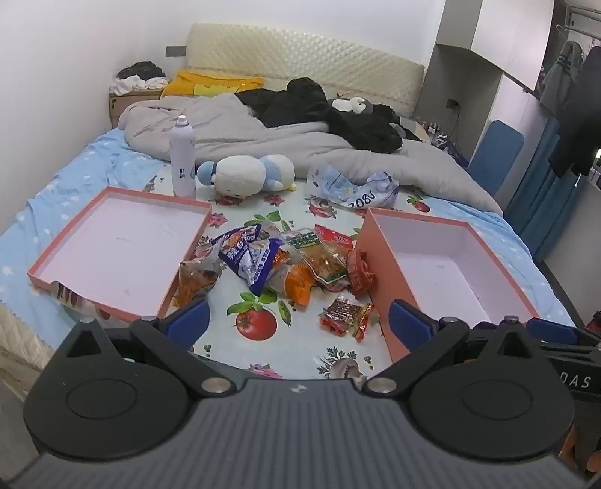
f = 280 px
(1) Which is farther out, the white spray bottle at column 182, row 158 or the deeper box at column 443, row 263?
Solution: deeper box
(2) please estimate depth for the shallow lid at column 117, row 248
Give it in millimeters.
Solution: 509
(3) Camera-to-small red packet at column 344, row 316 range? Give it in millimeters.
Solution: 484
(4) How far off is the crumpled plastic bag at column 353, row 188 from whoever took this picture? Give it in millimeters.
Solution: 848
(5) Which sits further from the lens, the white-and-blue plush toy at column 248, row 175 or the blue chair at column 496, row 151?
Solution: blue chair
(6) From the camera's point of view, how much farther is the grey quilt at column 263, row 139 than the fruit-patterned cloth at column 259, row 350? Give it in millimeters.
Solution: 486
